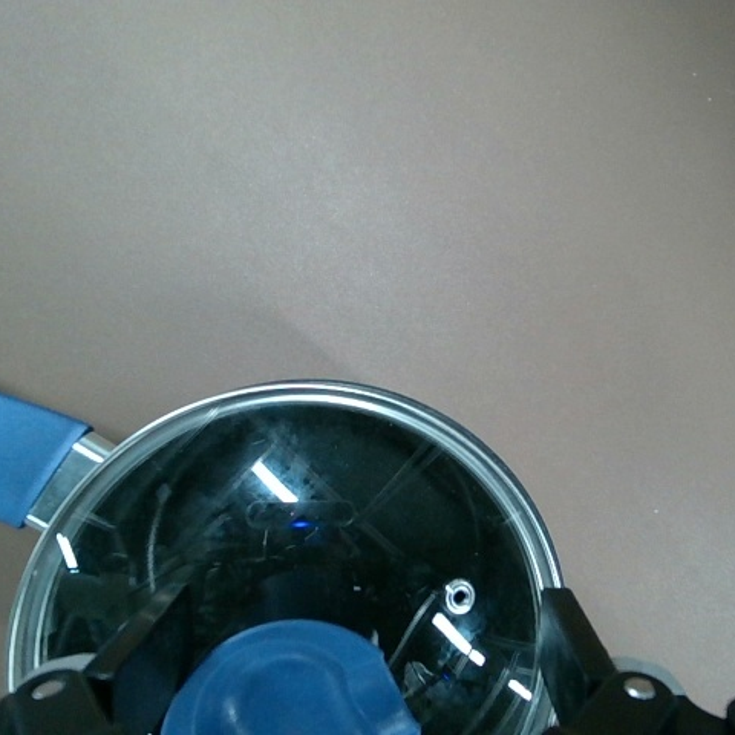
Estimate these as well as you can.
Q: To reach the blue knob @ (294, 682), how far do I go left or right, up or down, forward or back?
A: 1.5 centimetres left, 0.7 centimetres down, 2.8 centimetres back
